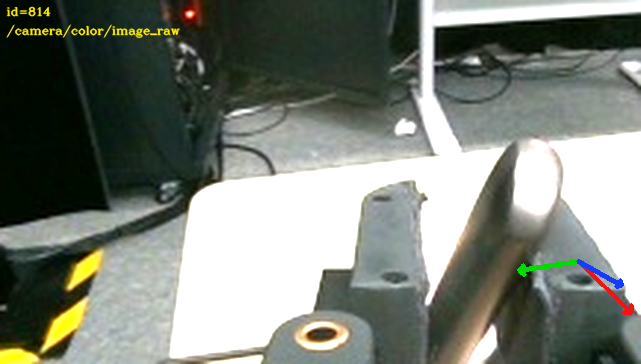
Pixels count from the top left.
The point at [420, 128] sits 1.84 m from the camera.
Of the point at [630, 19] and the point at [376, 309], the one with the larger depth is the point at [630, 19].
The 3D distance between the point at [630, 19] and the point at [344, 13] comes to 1.11 m.
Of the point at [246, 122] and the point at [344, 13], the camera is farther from the point at [246, 122].
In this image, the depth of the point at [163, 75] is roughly 1.43 m.
